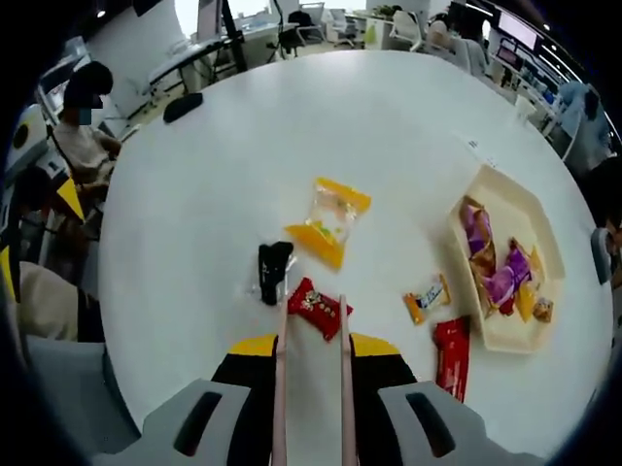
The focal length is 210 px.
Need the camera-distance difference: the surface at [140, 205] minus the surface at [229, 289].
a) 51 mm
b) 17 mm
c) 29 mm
a) 51 mm
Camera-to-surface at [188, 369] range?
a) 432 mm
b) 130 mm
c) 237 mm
b) 130 mm
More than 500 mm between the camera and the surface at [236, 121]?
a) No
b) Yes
a) No
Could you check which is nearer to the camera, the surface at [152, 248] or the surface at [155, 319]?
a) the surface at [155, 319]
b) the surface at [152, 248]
a) the surface at [155, 319]
